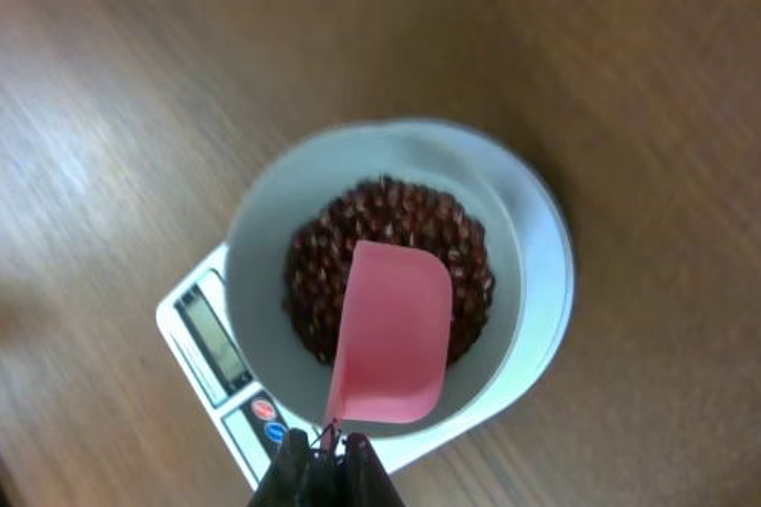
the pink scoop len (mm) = 44
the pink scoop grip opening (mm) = 28
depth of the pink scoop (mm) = 119
